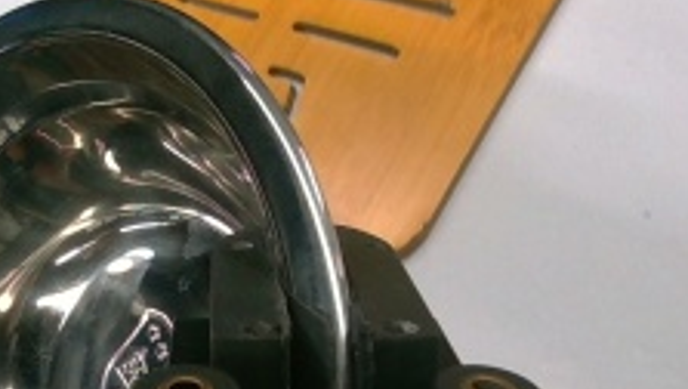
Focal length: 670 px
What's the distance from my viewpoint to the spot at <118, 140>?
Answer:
0.149 m
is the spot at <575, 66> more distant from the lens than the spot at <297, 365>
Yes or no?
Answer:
yes
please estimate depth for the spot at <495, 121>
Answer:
0.166 m
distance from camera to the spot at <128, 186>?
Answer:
0.154 m
